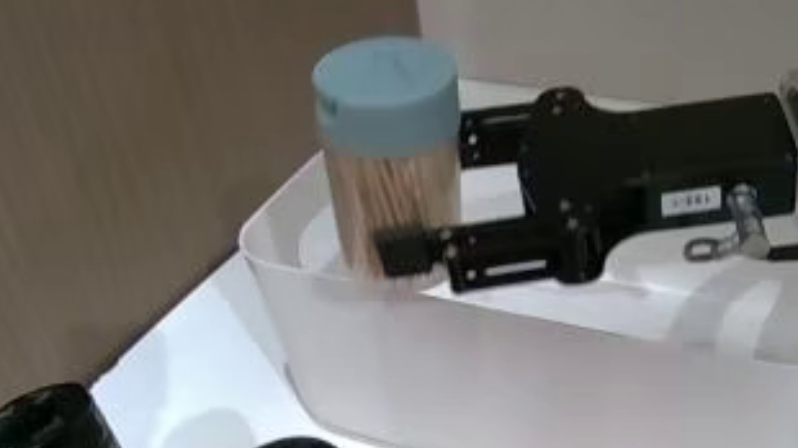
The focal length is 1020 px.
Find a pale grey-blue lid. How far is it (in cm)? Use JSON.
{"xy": [387, 91], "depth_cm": 34.4}
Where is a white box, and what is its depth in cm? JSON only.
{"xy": [673, 387], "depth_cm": 41.6}
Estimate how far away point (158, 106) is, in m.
0.606
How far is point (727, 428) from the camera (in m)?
0.420
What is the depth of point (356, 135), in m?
0.347
